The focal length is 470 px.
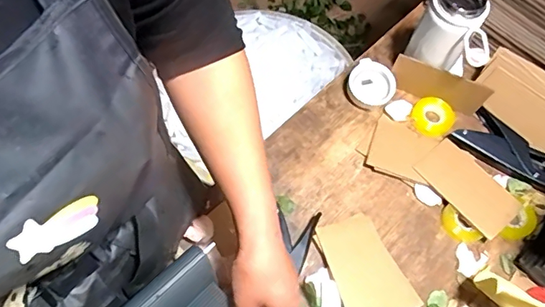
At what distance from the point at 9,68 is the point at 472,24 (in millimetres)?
534

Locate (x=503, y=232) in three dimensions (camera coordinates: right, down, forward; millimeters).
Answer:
(310, 106, 628)

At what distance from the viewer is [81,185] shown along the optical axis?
10.29 inches

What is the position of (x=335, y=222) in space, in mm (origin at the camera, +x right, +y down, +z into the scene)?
(85, 92, 629)

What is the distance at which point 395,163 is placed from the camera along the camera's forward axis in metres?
0.659

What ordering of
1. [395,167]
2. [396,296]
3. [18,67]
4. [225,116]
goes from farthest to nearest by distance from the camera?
[395,167]
[396,296]
[225,116]
[18,67]

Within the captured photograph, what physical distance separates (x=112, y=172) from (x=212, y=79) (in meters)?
0.180

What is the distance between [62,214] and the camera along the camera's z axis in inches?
10.21

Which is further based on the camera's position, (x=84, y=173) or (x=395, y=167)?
(x=395, y=167)

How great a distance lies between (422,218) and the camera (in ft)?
2.090

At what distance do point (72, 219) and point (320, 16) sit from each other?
171.2cm

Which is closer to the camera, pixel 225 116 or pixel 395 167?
pixel 225 116

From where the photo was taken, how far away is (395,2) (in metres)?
1.893

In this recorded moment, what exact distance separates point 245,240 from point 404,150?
0.320m

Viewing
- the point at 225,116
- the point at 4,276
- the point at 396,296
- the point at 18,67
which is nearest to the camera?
the point at 18,67

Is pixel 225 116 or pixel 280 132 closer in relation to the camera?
pixel 225 116

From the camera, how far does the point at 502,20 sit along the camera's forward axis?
691 mm

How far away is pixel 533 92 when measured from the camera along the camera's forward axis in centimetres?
66.5

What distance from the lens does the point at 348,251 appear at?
1.987 ft

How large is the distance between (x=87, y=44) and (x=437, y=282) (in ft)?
1.680

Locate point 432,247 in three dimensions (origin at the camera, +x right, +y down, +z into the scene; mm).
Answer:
(212, 125, 621)

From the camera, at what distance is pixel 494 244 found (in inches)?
24.46

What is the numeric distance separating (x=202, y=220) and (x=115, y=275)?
0.181 m
